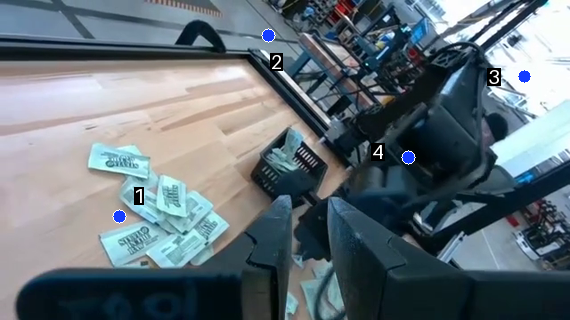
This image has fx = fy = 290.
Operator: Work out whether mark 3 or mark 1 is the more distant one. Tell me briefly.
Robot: Mark 3, by depth.
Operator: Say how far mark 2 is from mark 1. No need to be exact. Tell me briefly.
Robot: My estimate is 13 feet.
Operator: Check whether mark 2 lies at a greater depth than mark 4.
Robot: Yep
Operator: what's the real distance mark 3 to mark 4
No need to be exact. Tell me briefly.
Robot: 16 feet
